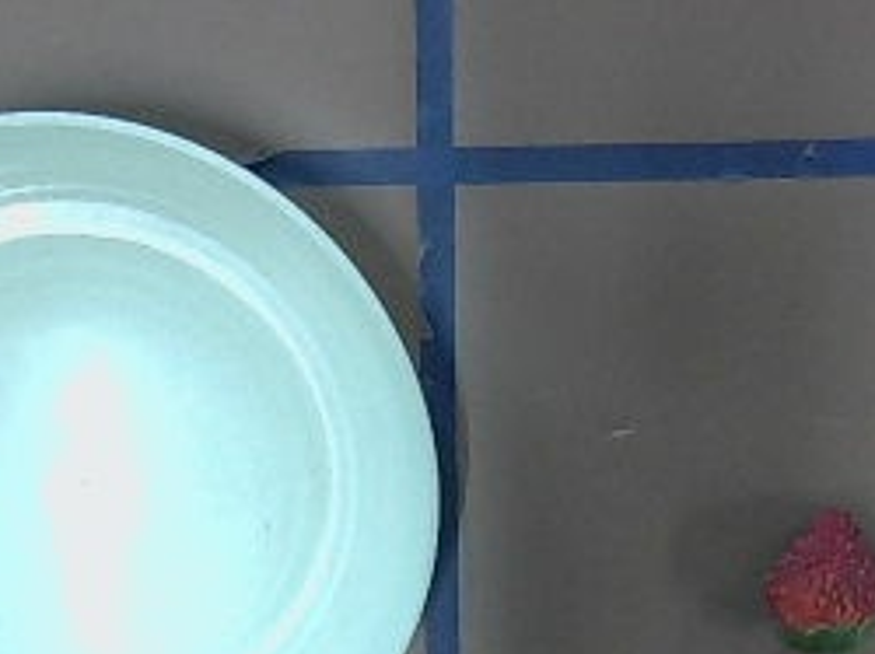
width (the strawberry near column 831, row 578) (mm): 32
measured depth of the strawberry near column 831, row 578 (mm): 442
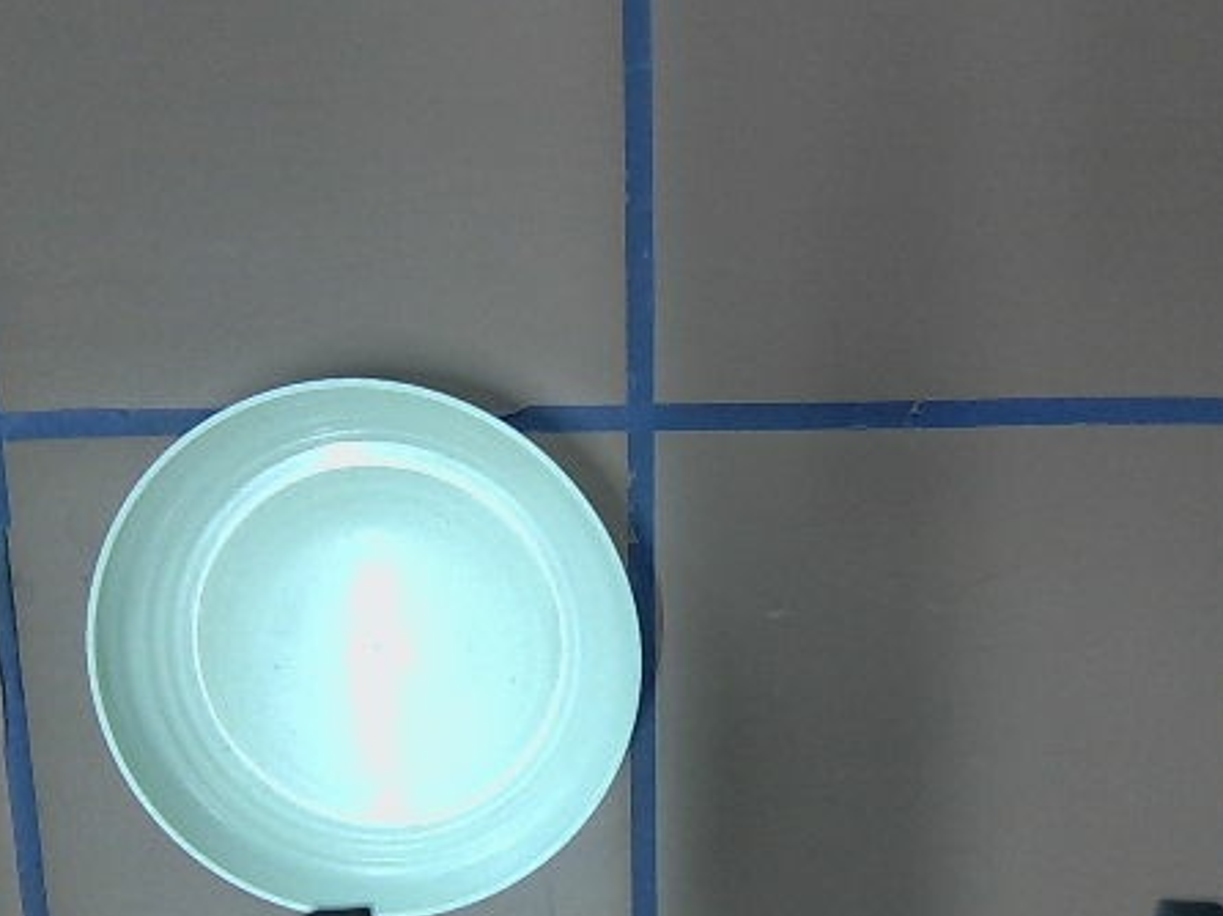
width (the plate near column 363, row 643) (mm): 198
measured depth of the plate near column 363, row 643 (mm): 476
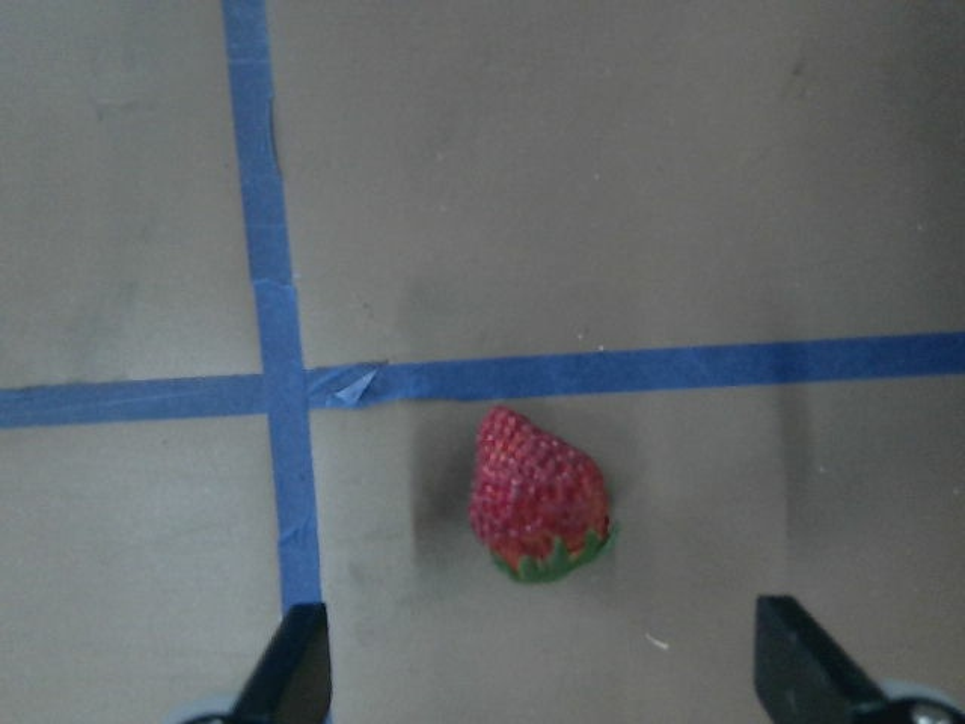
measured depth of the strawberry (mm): 151
